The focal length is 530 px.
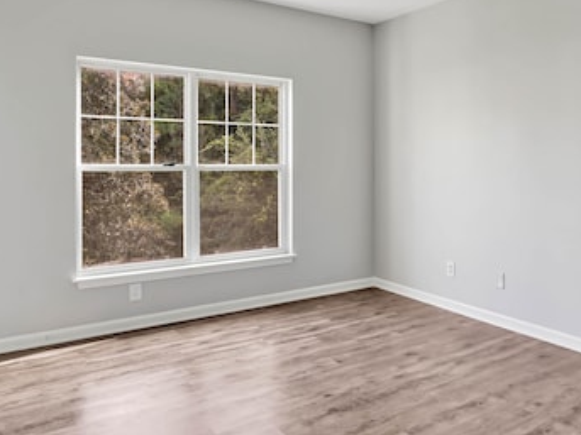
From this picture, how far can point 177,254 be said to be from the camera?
4.63 meters

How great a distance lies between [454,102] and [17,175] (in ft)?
11.3

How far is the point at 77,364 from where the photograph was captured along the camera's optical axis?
12.2ft

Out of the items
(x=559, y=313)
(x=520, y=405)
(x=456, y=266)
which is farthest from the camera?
(x=456, y=266)

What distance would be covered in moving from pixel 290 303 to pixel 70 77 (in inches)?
105

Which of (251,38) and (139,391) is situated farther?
(251,38)

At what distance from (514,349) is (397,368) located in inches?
36.1

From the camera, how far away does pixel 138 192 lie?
14.5 feet

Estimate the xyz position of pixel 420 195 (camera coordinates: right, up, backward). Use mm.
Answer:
(1245, 214, -4956)

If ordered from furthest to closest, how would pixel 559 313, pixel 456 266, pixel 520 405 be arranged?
1. pixel 456 266
2. pixel 559 313
3. pixel 520 405

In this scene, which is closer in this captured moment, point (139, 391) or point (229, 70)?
point (139, 391)

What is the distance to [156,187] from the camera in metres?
4.49

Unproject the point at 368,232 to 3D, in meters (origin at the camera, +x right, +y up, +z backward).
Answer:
(0.83, -0.15, -5.57)

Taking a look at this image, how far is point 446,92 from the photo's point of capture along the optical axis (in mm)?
4566

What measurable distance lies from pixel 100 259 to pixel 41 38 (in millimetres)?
1681

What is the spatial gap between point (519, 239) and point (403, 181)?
4.66 feet

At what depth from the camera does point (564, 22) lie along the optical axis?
3518 millimetres

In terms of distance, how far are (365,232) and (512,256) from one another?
1.76 meters

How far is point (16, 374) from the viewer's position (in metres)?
3.57

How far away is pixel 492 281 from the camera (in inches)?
168

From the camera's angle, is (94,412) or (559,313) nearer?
(94,412)

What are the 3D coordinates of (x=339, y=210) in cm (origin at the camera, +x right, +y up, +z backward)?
(51, 8, -537)

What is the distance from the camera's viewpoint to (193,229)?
4659 mm
